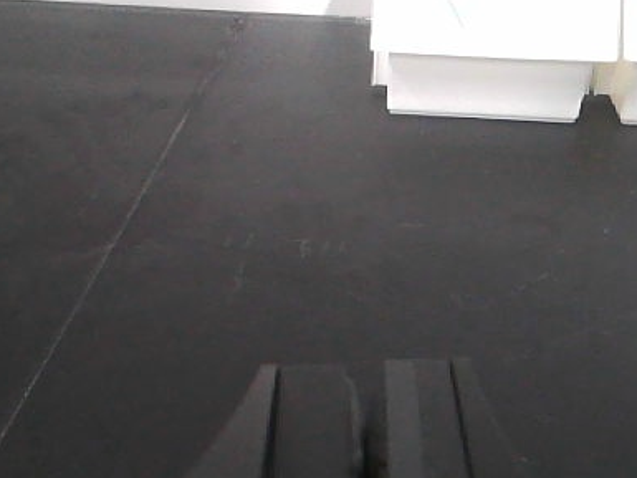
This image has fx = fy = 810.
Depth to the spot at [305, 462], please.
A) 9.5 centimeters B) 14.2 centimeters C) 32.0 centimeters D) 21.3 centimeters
A
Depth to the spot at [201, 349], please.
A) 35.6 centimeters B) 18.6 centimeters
A
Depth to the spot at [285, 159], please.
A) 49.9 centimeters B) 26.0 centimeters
A
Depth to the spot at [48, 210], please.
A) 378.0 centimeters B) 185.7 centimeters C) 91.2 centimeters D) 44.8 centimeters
D
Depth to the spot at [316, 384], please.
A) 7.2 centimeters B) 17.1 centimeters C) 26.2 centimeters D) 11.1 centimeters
D
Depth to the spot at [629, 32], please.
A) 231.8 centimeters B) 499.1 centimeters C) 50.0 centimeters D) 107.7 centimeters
C
